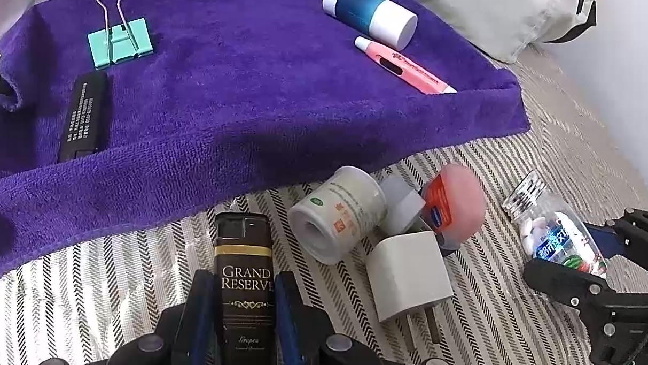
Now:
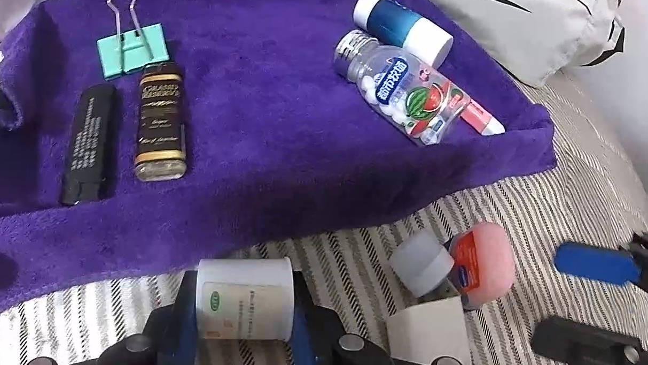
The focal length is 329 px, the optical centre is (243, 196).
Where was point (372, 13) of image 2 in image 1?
[339, 0]
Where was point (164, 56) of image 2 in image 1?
[148, 47]
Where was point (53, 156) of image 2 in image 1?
[49, 135]
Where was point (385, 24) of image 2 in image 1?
[351, 9]
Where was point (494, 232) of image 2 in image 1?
[462, 172]
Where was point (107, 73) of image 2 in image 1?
[97, 63]
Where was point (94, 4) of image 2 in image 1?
[83, 5]
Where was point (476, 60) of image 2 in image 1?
[441, 33]
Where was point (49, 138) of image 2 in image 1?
[45, 121]
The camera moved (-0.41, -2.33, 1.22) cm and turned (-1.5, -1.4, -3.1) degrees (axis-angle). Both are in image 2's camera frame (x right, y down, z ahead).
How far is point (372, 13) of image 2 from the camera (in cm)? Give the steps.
Same point in image 1: (339, 0)
Lens distortion: too large to triangulate
Depth by eye ≈ 20.5 cm
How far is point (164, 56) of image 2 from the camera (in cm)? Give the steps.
Same point in image 1: (148, 47)
Lens distortion: too large to triangulate
Depth by eye ≈ 18.5 cm
